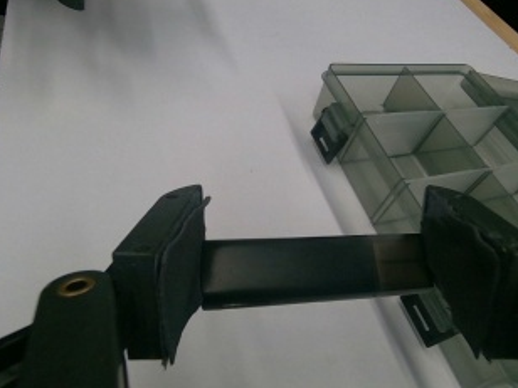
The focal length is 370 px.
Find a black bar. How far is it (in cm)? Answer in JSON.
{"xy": [286, 271], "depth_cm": 8.3}
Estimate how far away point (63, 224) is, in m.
0.173
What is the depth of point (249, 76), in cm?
27.7
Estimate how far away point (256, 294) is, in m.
0.081
